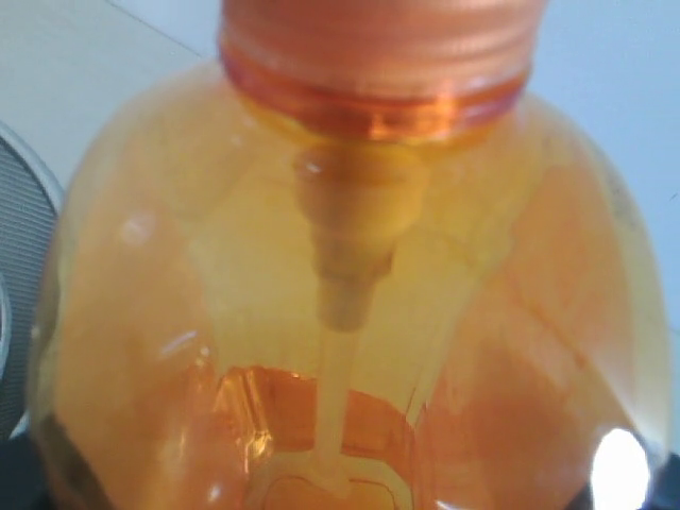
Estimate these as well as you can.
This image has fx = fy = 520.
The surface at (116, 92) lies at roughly 373 millimeters from the camera.
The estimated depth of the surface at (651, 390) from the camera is 397 millimeters.
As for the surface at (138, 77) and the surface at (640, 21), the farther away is the surface at (138, 77).
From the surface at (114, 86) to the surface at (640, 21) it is 349 millimeters.
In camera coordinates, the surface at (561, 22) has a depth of 337 millimeters.
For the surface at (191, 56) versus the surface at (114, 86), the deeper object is the surface at (191, 56).
